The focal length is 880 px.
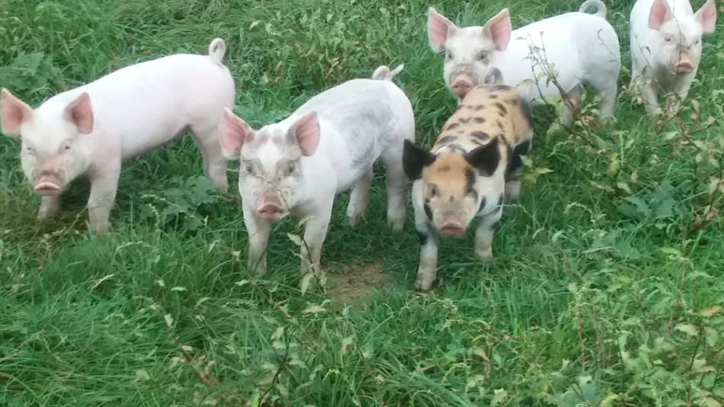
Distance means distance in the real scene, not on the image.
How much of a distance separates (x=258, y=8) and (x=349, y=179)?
8.54 ft

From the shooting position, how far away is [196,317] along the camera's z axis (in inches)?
137

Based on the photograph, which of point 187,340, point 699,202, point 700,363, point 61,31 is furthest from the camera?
point 61,31

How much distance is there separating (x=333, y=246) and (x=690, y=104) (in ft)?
7.40

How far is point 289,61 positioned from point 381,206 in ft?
4.66

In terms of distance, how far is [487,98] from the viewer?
421 centimetres

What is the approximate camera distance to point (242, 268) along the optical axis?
3.64 metres

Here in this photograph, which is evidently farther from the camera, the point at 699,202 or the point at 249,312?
the point at 699,202

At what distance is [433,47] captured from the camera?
16.3ft

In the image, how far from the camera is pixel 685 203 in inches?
167

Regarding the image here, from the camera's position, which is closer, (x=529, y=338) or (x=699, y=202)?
(x=529, y=338)

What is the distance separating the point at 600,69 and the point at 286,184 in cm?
242

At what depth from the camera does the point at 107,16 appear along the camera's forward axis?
591 centimetres

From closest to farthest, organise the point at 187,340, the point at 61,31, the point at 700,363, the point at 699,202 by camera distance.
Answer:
1. the point at 700,363
2. the point at 187,340
3. the point at 699,202
4. the point at 61,31

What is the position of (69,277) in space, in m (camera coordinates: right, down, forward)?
(-1.22, 0.31, 3.71)

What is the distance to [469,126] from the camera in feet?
13.2

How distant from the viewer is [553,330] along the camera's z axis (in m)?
3.41

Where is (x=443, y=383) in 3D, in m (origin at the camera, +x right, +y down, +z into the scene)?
(0.29, 0.63, 3.12)

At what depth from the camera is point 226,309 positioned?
3623 mm

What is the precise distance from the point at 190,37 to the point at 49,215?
2.07 m

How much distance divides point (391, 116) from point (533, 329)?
4.36 ft

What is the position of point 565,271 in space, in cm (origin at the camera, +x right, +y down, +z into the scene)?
(87, 29, 381)

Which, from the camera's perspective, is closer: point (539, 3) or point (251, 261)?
point (251, 261)
